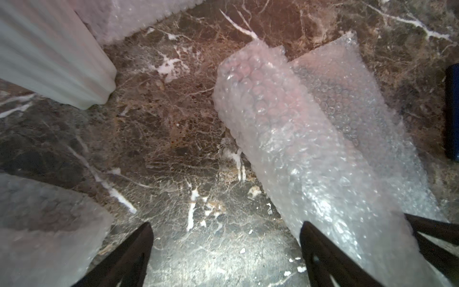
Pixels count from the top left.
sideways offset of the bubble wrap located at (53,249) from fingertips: Left: 4 inches
